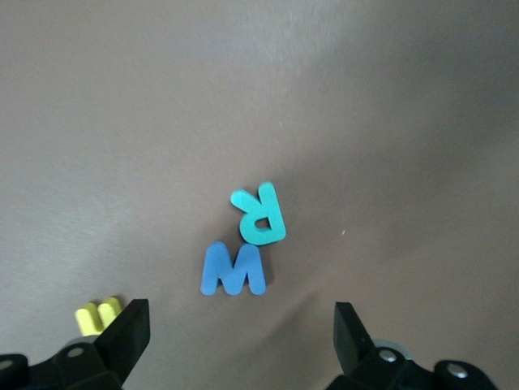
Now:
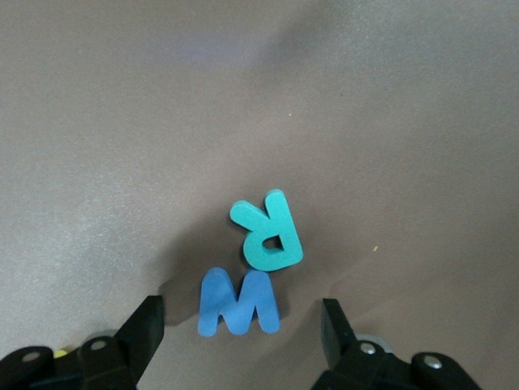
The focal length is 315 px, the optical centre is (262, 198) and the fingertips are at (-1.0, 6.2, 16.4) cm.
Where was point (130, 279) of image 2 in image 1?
[149, 247]
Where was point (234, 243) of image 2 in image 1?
[233, 221]
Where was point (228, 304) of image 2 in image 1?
[226, 270]
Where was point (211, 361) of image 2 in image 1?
[209, 317]
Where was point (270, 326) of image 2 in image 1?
[258, 289]
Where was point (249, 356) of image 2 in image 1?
[240, 314]
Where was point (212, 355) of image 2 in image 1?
[211, 312]
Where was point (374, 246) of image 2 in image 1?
[342, 230]
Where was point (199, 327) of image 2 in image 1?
[201, 288]
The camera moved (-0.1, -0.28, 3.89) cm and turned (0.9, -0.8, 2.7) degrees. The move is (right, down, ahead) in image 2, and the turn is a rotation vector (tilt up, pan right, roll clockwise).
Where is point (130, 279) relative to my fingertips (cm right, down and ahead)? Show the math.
Same point in image 1: (149, 247)
Lens distortion: small
Without the rotation = (149, 247) rotated by (-0.9, 0.8, -2.7) degrees = (156, 257)
Shift in x = 156 - 130 = 26 px
Pixels from centre = 156 - 262 = -106 px
Depth = (focal length * move right - pixels from centre * move ahead) / shift = (315 * (-0.1) - (-106) * 3.89) / 26 = (-31.5 - (-412.34)) / 26 = 380.84 / 26 = 14.6 cm
Right of the camera = (x - centre x) * depth / focal length = (130 - 262) * 14.6 / 315 = -6.1 cm
Down from the camera = (y - centre y) * depth / focal length = (279 - 198) * 14.6 / 315 = 3.8 cm
From the fingertips = (right, down, depth) - fingertips = (-6.1, 3.8, 14.6) - (-1.0, 6.2, 16.4) = (-5.1, -2.4, -1.8) cm
Between the fingers? no
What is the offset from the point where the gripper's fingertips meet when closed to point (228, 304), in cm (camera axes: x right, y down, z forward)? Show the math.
Same point in image 1: (226, 270)
Lens distortion: small
Without the rotation = (226, 270) rotated by (-0.9, 0.8, -2.7) degrees = (234, 277)
Shift in y = 277 - 304 = -27 px
Pixels from centre = 277 - 198 = 79 px
Depth = (focal length * move down - pixels from centre * move ahead) / shift = (315 * (-0.28) - 79 * 3.89) / (-27) = (-88.2 - 307.31) / (-27) = -395.51 / (-27) = 14.6 cm
Right of the camera = (x - centre x) * depth / focal length = (228 - 262) * 14.6 / 315 = -1.6 cm
Down from the camera = (y - centre y) * depth / focal length = (304 - 198) * 14.6 / 315 = 4.9 cm
From the fingertips = (right, down, depth) - fingertips = (-1.6, 4.9, 14.6) - (-1.0, 6.2, 16.4) = (-0.6, -1.3, -1.8) cm
Between the fingers? maybe
